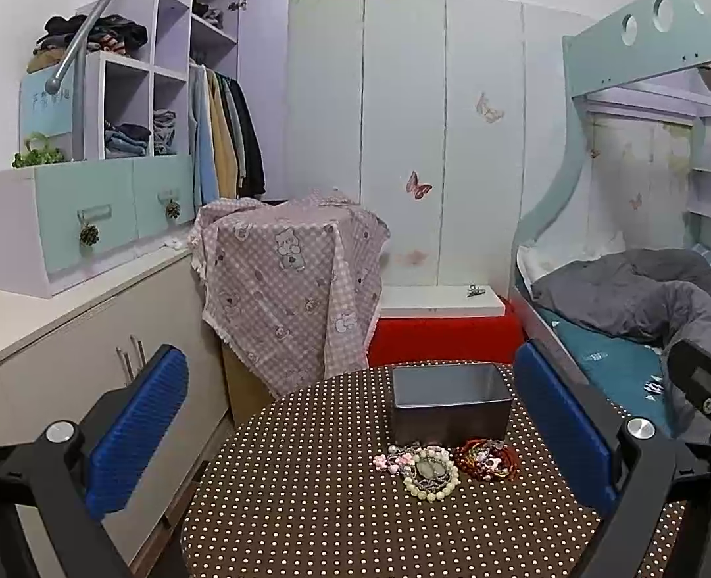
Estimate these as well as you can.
What distance is there between the surface at column 125, row 64 and the surface at column 579, row 96? A rough figure will do. Don't use digits.
One hundred eighty-four centimetres
The surface at column 523, row 136 or the surface at column 125, row 64: which one is farther away from the camera?
The surface at column 523, row 136
Out of the surface at column 314, row 546 and the surface at column 579, row 96, which one is the farther away?
The surface at column 579, row 96
What's the camera depth reading for the surface at column 120, row 113? A rough figure will do. Don't use digits.
One hundred three centimetres
How far apart are the surface at column 120, row 113 and the surface at column 314, row 546 in real space, point to point? A rough figure will do. Don't use digits.
One hundred twenty-six centimetres
Please compute the straight-line distance between the surface at column 350, row 439 and the surface at column 145, row 114. A rough figure will do. Don't use digits.
One hundred ten centimetres
I'm trying to figure out if the surface at column 145, row 114 or the surface at column 350, row 439 is closer to the camera. Which?
The surface at column 350, row 439
